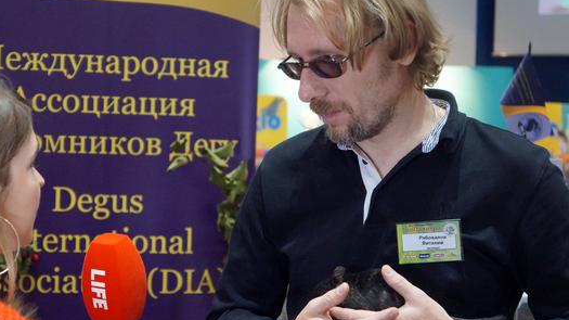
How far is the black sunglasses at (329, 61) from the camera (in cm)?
156.3
